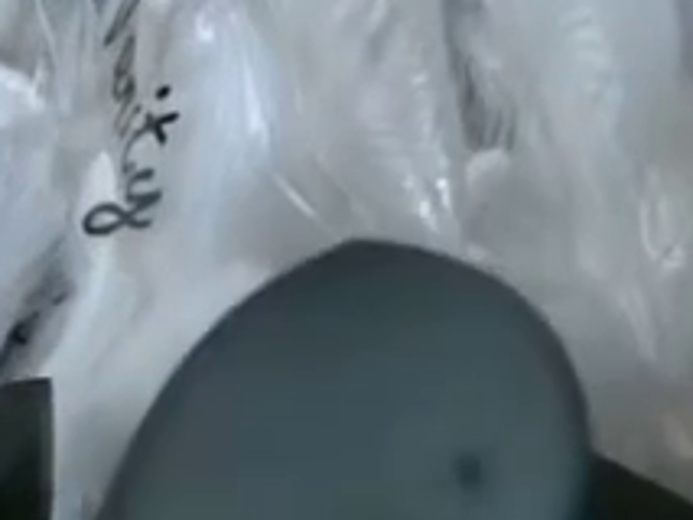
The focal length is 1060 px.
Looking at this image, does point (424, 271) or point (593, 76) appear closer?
point (424, 271)

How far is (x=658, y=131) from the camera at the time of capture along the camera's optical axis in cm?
12.4

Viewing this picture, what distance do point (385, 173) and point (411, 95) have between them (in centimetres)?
1.1

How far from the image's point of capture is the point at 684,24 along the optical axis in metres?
0.140

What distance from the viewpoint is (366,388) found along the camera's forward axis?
0.250 ft

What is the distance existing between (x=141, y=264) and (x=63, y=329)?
0.012 meters

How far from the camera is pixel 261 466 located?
0.238 feet

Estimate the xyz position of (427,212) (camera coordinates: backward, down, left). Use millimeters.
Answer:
(-117, -5, -8)

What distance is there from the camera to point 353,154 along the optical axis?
4.72 inches

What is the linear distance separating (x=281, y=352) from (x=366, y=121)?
1.97 inches

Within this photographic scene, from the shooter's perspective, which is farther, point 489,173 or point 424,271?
point 489,173

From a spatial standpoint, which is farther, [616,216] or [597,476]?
[616,216]

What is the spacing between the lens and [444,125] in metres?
0.123

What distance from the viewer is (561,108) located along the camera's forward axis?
0.124 m

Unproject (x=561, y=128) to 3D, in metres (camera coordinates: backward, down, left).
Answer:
(-0.123, -0.015, -0.023)

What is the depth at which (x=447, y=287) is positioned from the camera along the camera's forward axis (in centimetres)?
8.2

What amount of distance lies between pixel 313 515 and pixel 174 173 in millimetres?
58
